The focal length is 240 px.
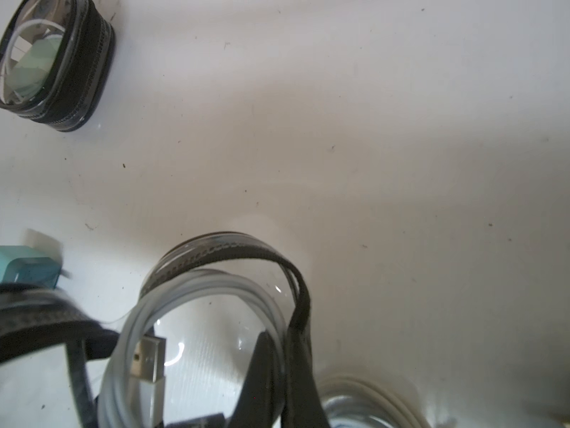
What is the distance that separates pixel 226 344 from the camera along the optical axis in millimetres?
143

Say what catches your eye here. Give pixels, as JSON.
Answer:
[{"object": "white cable", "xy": [207, 284]}]

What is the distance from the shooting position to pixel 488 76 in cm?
12.6

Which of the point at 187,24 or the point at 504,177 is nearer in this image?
the point at 504,177

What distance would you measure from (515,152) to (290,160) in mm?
109

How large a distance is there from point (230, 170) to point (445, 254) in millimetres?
126

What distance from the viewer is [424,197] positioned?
126 mm

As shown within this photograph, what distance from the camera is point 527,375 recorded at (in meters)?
0.108

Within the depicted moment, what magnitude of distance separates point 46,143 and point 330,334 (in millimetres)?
280

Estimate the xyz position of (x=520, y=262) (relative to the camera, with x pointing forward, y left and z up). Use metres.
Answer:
(0.113, -0.105, -0.020)

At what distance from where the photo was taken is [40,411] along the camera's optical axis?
0.554 ft

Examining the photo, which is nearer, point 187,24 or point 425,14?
point 425,14

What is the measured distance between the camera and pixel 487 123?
0.123 m

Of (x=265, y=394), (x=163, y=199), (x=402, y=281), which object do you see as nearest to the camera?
(x=265, y=394)

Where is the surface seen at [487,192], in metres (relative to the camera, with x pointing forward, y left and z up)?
(0.120, -0.096, 0.010)

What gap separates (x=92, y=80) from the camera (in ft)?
0.606

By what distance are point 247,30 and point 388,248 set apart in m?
0.163

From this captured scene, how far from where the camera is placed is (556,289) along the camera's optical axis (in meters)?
0.109
